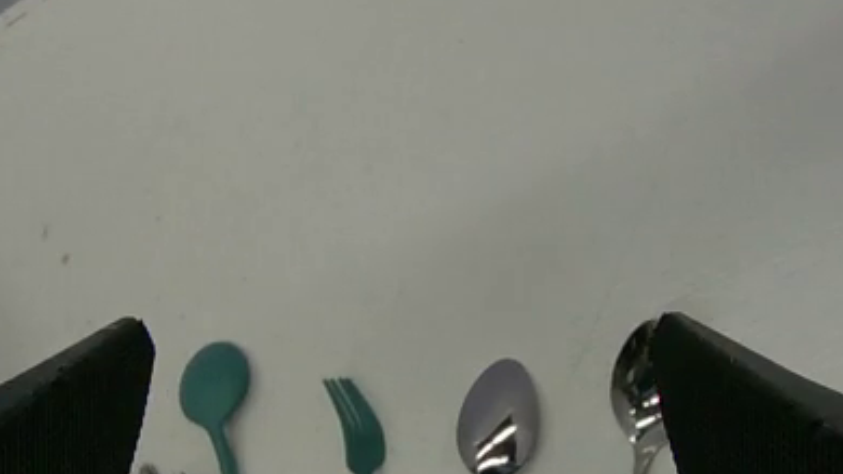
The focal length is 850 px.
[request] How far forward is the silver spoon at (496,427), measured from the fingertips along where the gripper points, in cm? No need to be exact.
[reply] Approximately 9 centimetres.
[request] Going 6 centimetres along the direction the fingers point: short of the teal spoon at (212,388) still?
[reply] Yes
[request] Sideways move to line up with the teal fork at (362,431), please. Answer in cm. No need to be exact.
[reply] Best guess: 2 centimetres left.
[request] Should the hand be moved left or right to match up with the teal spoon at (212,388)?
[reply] Easy: left.
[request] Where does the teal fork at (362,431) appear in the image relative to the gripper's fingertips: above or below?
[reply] The teal fork at (362,431) appears below the gripper's fingertips in the image.
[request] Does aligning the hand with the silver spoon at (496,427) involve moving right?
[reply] Yes
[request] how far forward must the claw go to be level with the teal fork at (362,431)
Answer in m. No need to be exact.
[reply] Looks like 0.09 metres.
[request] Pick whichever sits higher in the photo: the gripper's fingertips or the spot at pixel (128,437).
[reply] The gripper's fingertips are higher in the photo.
